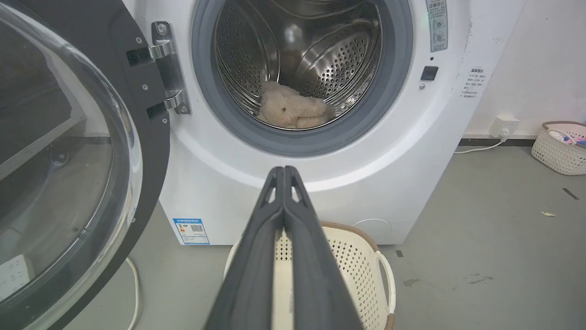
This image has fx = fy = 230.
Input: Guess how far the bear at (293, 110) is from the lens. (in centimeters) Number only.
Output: 54.9
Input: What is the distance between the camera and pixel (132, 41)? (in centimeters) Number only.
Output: 26.1
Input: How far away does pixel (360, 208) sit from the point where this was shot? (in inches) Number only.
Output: 20.1
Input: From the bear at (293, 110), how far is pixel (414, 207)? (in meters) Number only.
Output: 0.364
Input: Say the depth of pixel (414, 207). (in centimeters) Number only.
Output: 51.2
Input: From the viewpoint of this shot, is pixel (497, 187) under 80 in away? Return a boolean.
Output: true
